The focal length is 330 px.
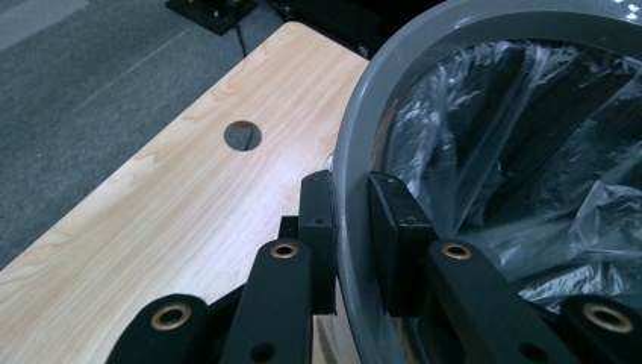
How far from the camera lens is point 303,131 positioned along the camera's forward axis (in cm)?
46.1

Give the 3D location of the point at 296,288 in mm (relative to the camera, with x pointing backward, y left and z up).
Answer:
(-61, 5, -20)

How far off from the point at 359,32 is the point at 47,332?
138.8 cm

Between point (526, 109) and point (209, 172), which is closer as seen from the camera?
point (526, 109)

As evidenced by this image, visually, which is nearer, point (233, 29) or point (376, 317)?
point (376, 317)

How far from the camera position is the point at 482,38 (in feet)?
0.534

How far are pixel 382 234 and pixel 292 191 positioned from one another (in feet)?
1.099

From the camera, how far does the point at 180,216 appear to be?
1.226ft

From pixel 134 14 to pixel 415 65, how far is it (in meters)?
1.647

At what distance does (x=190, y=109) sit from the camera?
44.3 centimetres

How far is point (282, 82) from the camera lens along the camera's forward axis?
0.495m

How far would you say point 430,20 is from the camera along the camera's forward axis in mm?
135

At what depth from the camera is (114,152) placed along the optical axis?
1083mm

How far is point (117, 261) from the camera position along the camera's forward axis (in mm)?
339

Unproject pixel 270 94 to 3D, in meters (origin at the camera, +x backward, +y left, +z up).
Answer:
(-0.480, 0.074, 0.127)

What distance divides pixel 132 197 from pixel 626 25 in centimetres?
43.4

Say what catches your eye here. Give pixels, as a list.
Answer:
- bag (530, 152)

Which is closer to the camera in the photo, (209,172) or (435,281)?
(435,281)
